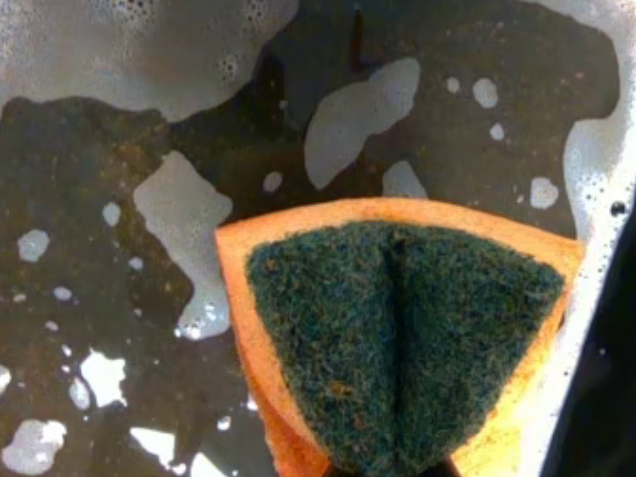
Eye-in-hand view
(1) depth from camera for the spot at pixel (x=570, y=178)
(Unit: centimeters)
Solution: 16.8 centimeters
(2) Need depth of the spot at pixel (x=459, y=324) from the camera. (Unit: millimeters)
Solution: 86 millimeters
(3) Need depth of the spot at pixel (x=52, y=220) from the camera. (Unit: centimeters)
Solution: 15.2 centimeters
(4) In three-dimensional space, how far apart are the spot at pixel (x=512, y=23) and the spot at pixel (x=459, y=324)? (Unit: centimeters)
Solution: 10.2 centimeters
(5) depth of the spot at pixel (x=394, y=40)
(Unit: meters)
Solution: 0.154 meters
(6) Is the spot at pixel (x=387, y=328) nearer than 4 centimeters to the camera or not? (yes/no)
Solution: no
